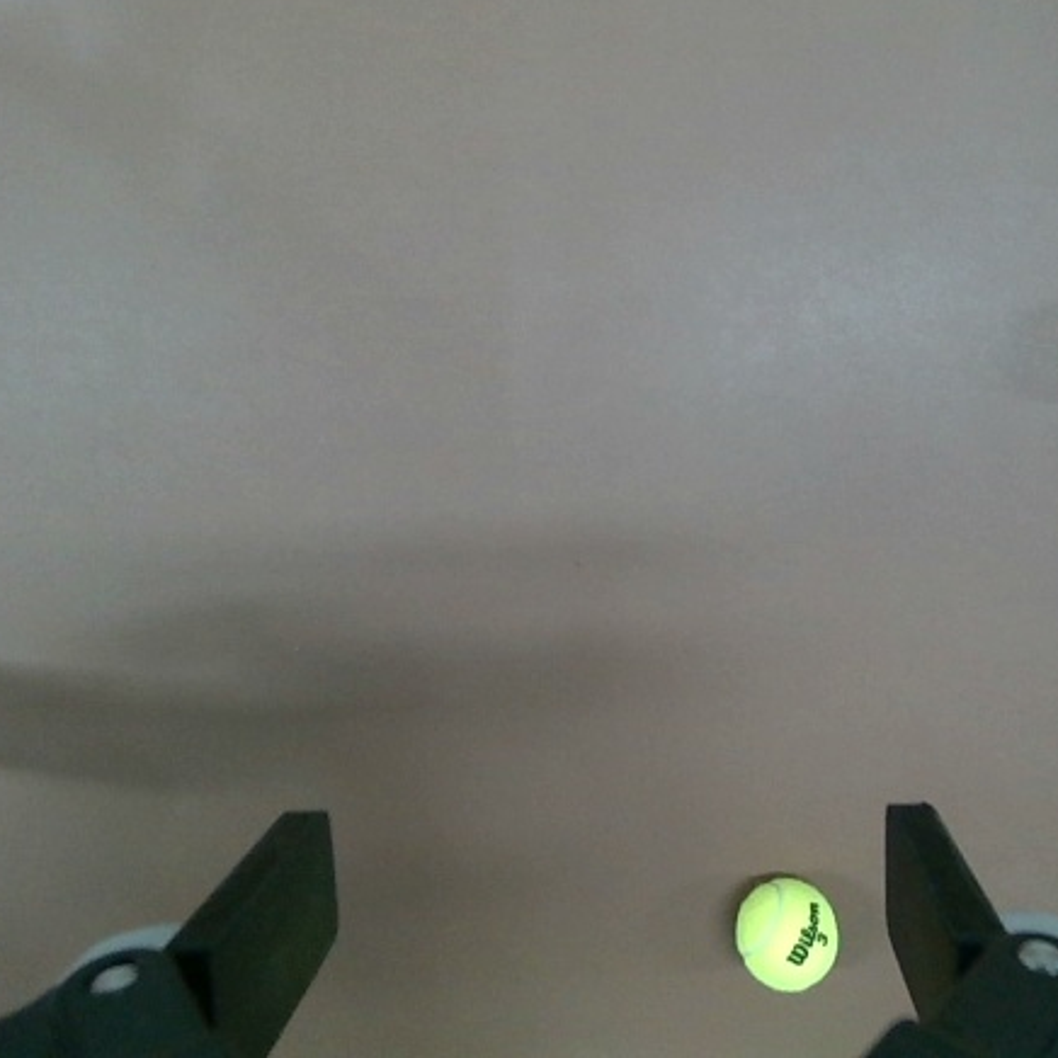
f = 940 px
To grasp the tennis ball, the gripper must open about 7 cm.
